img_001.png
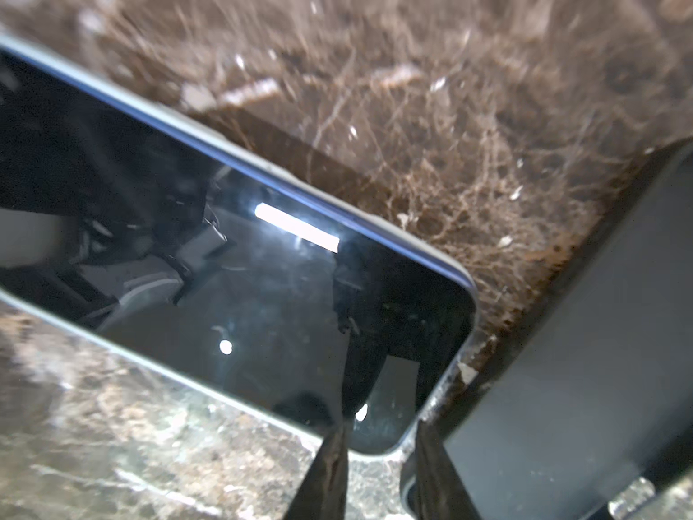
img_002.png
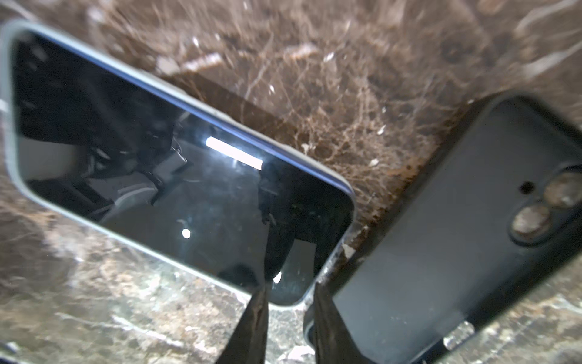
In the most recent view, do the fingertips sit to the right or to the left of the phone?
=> right
